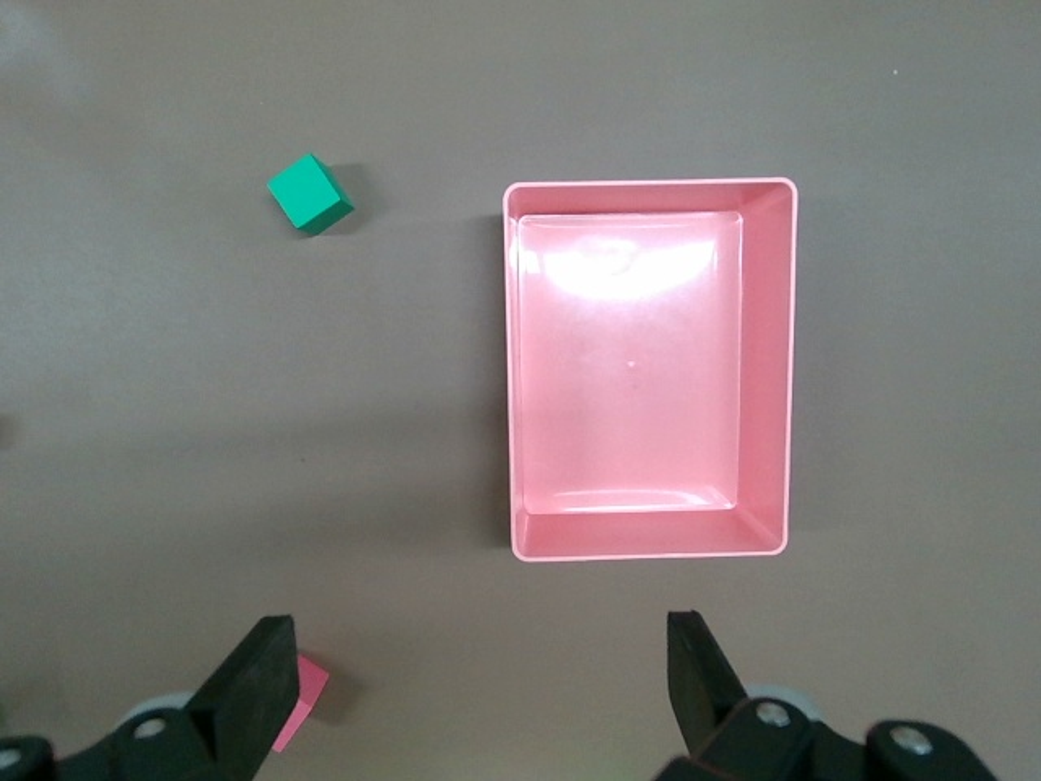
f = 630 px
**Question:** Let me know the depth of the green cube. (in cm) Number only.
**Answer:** 55.9

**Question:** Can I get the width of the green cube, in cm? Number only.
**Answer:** 5.3

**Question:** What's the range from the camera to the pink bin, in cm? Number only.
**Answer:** 61.8

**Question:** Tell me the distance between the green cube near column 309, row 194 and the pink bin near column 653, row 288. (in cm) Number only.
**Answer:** 33.2

